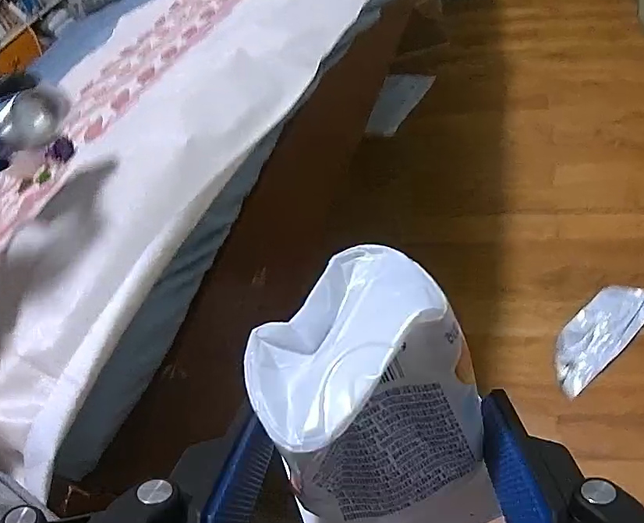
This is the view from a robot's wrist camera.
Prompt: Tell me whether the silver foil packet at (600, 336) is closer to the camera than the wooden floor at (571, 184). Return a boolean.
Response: True

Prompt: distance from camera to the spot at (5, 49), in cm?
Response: Close to 202.1cm.

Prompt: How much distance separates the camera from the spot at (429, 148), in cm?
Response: About 107.1cm.

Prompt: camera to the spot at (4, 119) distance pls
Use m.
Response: About 0.300m from the camera.

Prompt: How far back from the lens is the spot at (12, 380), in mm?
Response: 249mm or so.

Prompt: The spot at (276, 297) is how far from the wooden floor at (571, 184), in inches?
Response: Somewhere around 26.6in.

